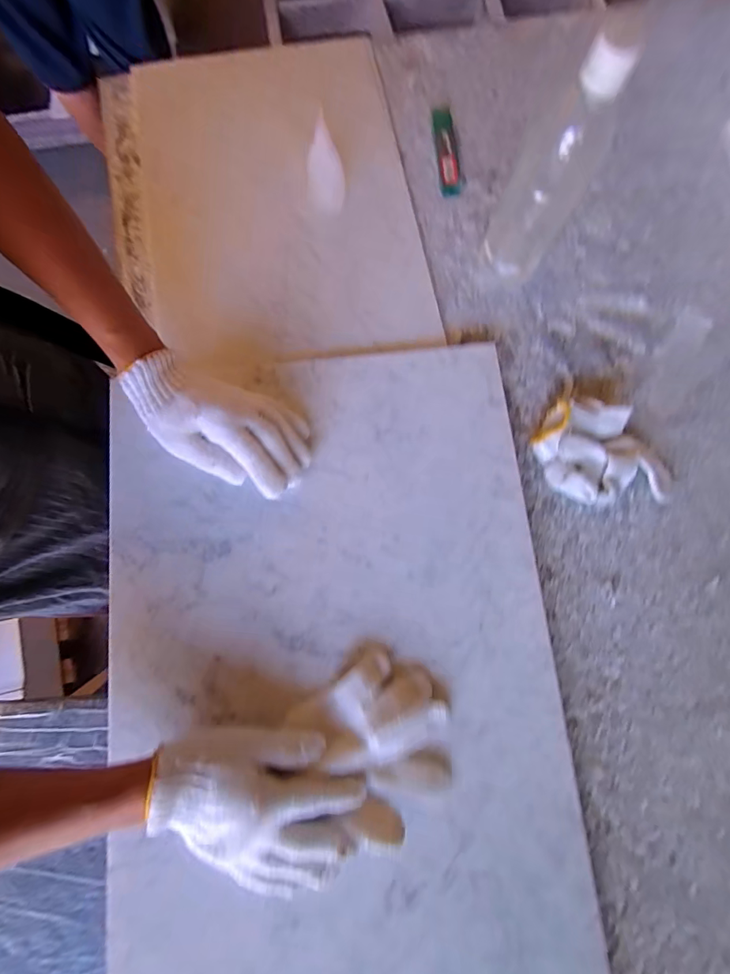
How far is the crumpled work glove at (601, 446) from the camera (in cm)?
40.1
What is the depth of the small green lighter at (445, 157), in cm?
47.6
